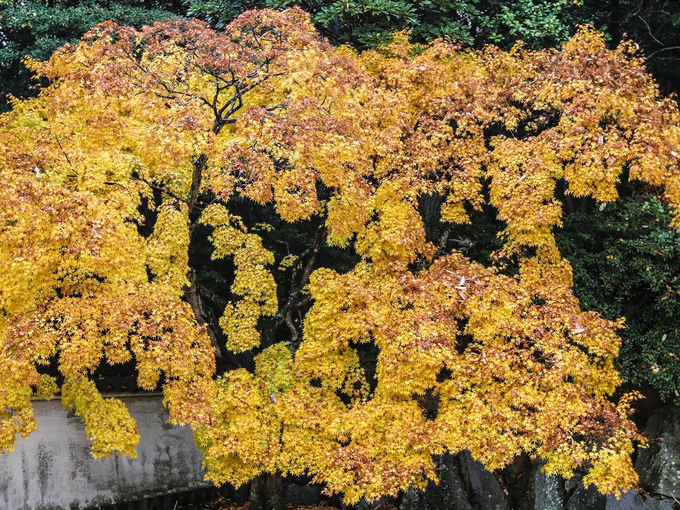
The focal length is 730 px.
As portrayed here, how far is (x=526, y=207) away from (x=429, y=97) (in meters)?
2.28

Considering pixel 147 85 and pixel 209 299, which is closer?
pixel 147 85

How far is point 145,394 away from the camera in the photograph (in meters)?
13.4

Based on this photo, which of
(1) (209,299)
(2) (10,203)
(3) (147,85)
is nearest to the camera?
(2) (10,203)

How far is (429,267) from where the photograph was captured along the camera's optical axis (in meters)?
10.9

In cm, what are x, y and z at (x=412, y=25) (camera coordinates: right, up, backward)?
(131, 415, -1319)

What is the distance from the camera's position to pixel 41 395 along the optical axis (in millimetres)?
10228

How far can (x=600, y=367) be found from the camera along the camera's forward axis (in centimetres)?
995

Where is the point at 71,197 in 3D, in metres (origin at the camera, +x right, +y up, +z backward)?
(-3.13, 0.68, -8.34)

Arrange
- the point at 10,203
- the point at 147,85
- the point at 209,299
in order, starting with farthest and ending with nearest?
the point at 209,299 → the point at 147,85 → the point at 10,203

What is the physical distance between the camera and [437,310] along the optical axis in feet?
30.5

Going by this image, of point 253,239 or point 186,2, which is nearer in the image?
point 253,239

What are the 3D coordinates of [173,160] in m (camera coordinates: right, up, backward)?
(-2.13, 1.21, -9.22)

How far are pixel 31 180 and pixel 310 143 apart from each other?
345 cm

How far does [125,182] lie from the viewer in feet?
31.5

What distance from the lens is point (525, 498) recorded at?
10105mm

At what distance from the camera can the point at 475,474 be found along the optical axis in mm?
12889

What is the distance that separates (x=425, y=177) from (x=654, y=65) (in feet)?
20.5

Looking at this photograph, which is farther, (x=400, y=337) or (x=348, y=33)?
(x=348, y=33)

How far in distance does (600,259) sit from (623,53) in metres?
3.55

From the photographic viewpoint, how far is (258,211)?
14557mm

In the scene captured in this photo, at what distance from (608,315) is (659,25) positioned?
21.4 feet

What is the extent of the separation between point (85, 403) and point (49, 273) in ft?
7.69
